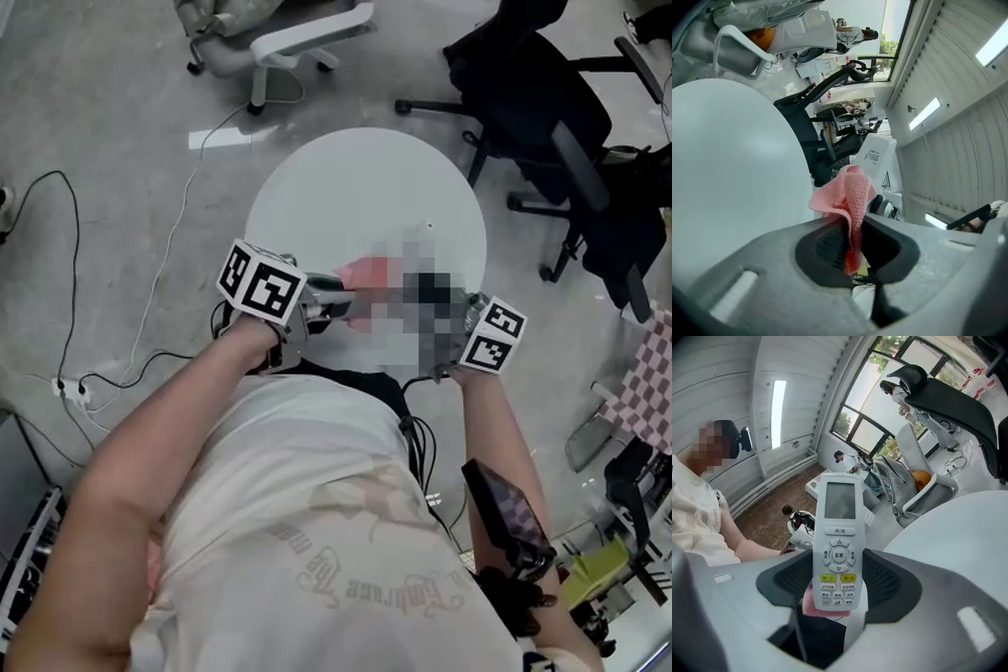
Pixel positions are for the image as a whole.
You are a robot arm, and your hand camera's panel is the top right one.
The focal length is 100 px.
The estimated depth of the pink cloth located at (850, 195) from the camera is 4 inches.
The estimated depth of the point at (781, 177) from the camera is 10 inches.
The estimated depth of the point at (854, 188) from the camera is 4 inches.
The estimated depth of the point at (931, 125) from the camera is 69 inches.
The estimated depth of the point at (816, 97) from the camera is 23 inches.
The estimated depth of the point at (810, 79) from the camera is 86 inches.
